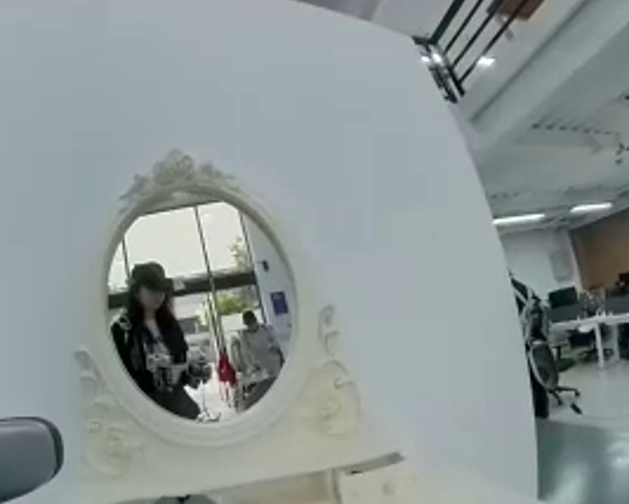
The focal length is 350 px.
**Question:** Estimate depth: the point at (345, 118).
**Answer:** 106.7 centimetres

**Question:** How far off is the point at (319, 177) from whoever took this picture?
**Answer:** 97.2 centimetres

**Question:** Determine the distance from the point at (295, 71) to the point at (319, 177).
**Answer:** 36.9 centimetres

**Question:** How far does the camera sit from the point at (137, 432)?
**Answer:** 64.3 centimetres

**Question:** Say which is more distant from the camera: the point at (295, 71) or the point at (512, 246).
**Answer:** the point at (512, 246)

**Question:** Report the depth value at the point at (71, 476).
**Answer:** 56.4 centimetres

